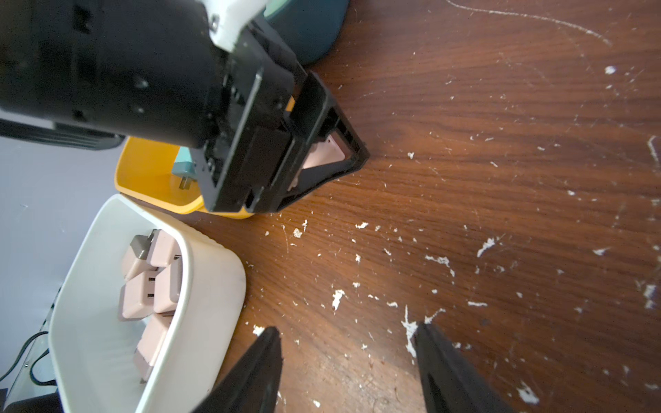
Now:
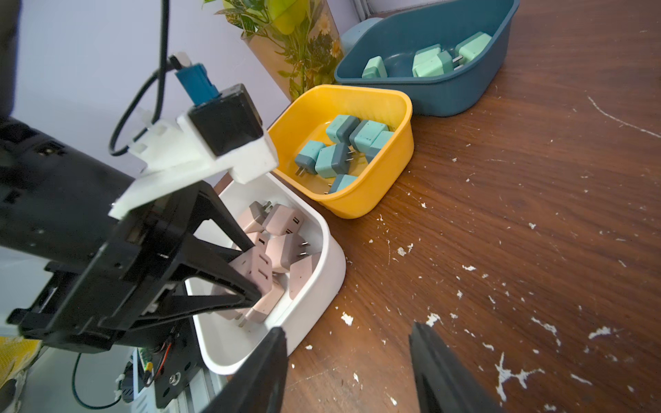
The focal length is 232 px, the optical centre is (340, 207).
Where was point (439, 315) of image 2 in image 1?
[343, 289]
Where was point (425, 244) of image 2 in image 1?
[318, 215]
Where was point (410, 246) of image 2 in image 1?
[305, 224]
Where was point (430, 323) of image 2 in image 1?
[336, 302]
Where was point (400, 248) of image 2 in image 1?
[295, 229]
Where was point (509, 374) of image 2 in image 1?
[415, 326]
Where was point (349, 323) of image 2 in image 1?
[262, 335]
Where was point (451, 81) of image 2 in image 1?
[291, 14]
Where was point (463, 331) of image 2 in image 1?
[368, 298]
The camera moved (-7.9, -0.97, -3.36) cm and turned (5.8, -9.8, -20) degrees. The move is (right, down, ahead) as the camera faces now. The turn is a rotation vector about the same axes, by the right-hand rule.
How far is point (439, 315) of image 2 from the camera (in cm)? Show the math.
In image 1: (343, 289)
Lens distortion: small, but non-square pixels can throw off triangulation
Estimated depth ≈ 20.6 cm
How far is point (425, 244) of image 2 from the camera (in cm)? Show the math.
In image 1: (318, 215)
Lens distortion: small
With the camera's turn undone = (318, 215) rotated by (-5.8, 9.8, 20) degrees = (351, 237)
Disparity in x = 351 − 425 = -74 px
Pixels from centre = 351 − 340 = 11 px
Depth = (focal length × move right − pixels from centre × move ahead) ÷ disparity = (232 × (-7.9) − 11 × (-3.36)) ÷ (-74) = (-1832.8 − (-36.96)) ÷ (-74) = -1795.84 ÷ (-74) = 24.3 cm
